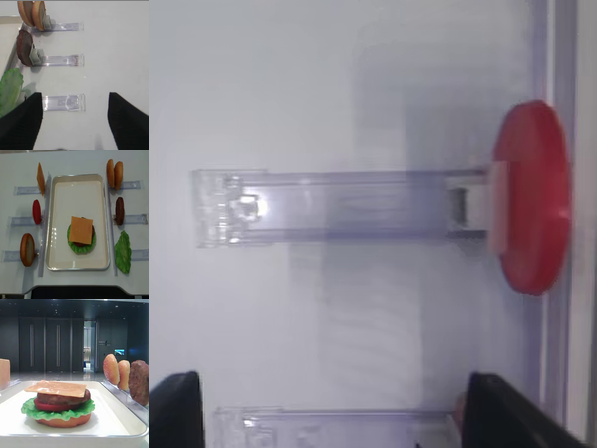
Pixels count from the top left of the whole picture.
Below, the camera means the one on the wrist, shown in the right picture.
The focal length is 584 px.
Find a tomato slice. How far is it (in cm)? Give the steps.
Position in the image: (533, 197)
Opposite edges: (527, 294), (534, 100)
Size in pixels = √((534 - 527)² + (294 - 100)²) = 194 px
True size ≈ 7.8 cm
Distance = focal length · true size / size in pixels = 584 · 7.8 / 194 = 23.5 cm
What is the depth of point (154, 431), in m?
0.091
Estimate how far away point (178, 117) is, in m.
0.291
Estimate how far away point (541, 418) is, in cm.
9.6
